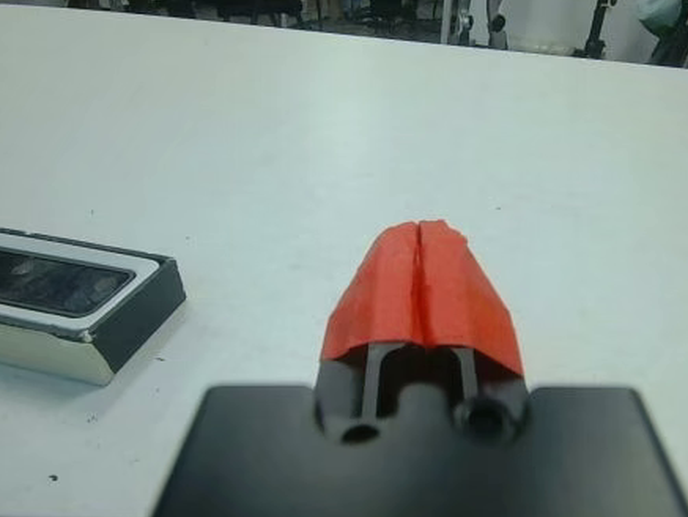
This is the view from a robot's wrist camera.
Distance between the box at (36, 298) and the spot at (572, 104) please
(in cm) Roughly is fine. -> about 41 cm
I'm trying to tell which is farther from the camera, the box at (36, 298) or the spot at (572, 104). -> the spot at (572, 104)
Depth estimate for the spot at (263, 372), please. (in cm) Roughly is fine. -> about 17 cm
Work out which of the spot at (122, 453) and the spot at (328, 287) is closer to the camera. -> the spot at (122, 453)
what depth is the spot at (429, 76) at
(in cm) Roughly is fine. -> about 47 cm
Give me the range from the camera to the spot at (44, 405). (in cm) Roughly is fine. -> about 16 cm
Could you check if the spot at (671, 338) is closer to the camera than 30 cm? (yes/no) -> yes
